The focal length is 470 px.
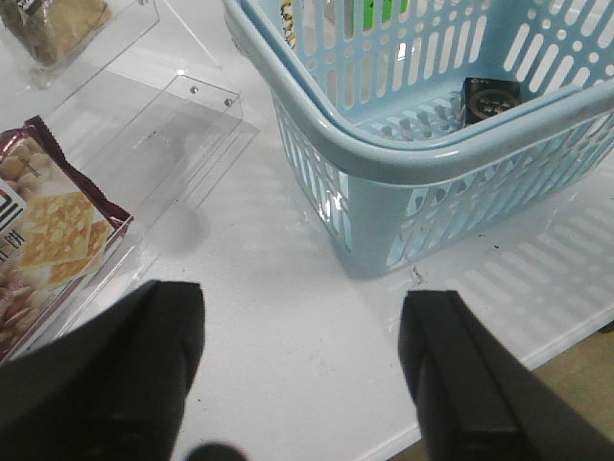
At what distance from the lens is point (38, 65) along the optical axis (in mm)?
386

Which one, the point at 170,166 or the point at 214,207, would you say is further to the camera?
the point at 170,166

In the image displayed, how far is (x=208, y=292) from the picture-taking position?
0.39 metres

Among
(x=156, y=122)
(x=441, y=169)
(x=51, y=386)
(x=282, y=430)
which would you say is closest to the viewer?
(x=51, y=386)

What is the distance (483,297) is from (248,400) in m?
0.20

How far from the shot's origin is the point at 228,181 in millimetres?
464

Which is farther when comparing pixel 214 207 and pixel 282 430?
pixel 214 207

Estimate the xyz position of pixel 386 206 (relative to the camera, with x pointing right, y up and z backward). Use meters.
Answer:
(0.048, 0.001, -0.290)

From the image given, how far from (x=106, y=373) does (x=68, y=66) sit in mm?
381

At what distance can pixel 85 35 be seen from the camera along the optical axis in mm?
402

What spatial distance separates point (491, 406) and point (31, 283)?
0.36 metres

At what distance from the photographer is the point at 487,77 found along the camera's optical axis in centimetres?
51.9

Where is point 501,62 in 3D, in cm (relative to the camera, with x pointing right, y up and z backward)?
(20.4, 15.4, -50.1)

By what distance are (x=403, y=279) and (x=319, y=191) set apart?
10.2 cm

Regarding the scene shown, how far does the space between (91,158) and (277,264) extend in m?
0.23

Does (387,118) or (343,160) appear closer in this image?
(343,160)

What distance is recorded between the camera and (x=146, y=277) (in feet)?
1.33

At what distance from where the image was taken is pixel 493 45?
49.4 cm

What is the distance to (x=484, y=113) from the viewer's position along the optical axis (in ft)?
1.49

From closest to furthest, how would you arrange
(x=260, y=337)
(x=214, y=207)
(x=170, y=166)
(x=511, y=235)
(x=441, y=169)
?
(x=441, y=169), (x=260, y=337), (x=511, y=235), (x=214, y=207), (x=170, y=166)

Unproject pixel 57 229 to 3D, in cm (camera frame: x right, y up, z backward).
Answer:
(-18.8, -1.5, -35.6)

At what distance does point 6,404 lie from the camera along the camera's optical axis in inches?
2.56

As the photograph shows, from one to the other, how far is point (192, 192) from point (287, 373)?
19.9 cm
